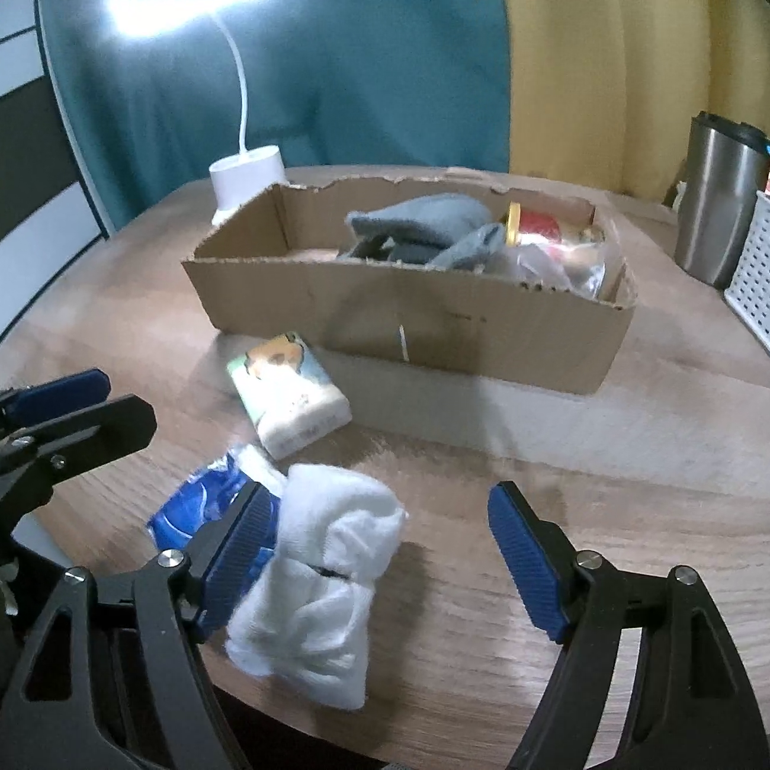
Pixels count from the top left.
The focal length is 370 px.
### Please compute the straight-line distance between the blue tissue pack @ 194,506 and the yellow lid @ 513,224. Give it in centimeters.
22.5cm

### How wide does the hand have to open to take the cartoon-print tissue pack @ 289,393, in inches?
1.8in

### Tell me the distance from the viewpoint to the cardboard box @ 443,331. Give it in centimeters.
17.8cm

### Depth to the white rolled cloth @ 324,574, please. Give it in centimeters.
11.3cm

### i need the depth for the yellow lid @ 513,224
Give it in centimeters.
18.9cm

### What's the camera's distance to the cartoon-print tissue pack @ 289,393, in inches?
6.9in

